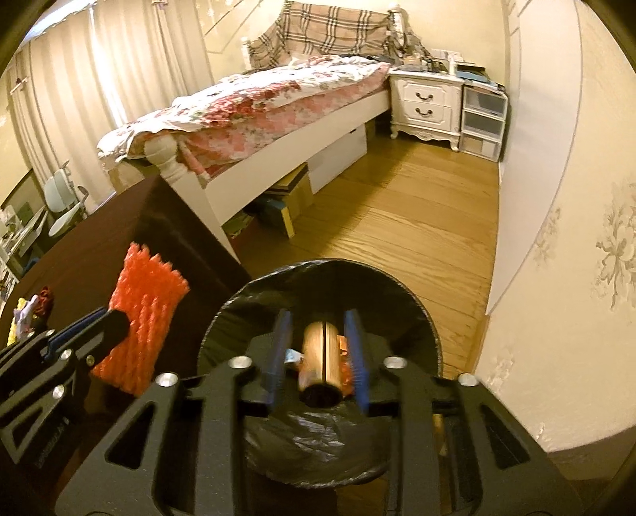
Prompt: Quick check: how far is the point seen at (321, 357) from the bin seen at (417, 302) in cm? Roughly is fine. Write numbers in words.
Response: Eighteen centimetres

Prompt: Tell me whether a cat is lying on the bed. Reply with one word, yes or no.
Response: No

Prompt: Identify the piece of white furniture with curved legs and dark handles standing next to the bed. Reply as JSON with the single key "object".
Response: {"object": "nightstand"}

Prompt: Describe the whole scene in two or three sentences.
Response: A gripper with dark jaws is over a round container lined with a black plastic bag, with a light-brown cylindrical object between its jaws. Beyond it is a bedroom with a wooden floor, a white-framed bed with floral bedding, and a white nightstand beside a small set of drawers. Striped curtains hang on the left, and boxes are stored under the bed.

Prompt: Find the distance between the bin seen at (417, 302) and the camera. Answer in cm. Roughly is fine. Write numbers in words.
Response: Twenty-four centimetres

